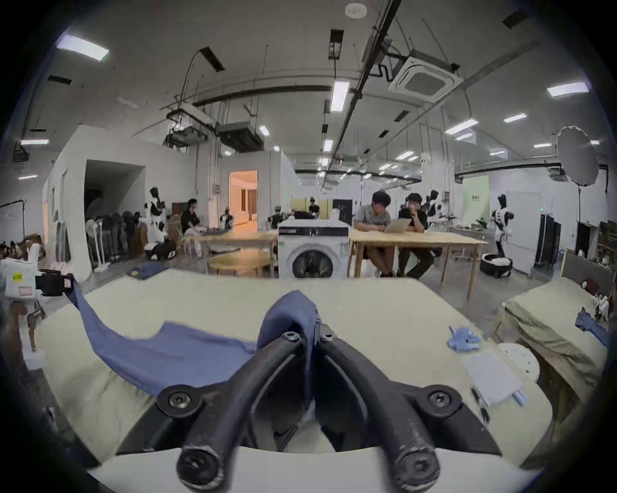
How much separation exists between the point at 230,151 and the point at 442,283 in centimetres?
760.5

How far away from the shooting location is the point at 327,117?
685.7 centimetres

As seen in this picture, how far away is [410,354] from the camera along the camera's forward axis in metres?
0.438

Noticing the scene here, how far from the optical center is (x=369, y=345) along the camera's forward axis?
0.508 m

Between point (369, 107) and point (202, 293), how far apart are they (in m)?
8.157

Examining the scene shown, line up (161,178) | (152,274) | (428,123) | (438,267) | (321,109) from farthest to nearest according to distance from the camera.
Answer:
(321,109)
(428,123)
(161,178)
(438,267)
(152,274)

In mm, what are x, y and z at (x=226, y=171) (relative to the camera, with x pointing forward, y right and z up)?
(5978, -3056, 2785)

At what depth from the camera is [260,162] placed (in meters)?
6.004

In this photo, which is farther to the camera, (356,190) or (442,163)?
(356,190)

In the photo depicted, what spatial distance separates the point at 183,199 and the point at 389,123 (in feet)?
29.985

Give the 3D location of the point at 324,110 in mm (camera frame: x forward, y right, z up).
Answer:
(6253, 651, 5705)

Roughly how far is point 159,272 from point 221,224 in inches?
106.90

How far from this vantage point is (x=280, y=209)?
2969 mm

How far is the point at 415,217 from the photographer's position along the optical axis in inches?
79.69

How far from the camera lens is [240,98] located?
5.080 meters

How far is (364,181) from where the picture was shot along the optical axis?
8630 millimetres

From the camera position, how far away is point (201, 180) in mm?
5363

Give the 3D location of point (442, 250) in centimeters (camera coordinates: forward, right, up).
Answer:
(395.2, 351.9, -11.1)

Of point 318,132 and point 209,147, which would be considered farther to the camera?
point 318,132

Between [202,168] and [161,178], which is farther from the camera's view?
[202,168]

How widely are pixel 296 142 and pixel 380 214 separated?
8.255 meters

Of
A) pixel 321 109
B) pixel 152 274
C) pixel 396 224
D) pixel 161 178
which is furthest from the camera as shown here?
pixel 321 109

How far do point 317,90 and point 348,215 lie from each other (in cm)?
591.0
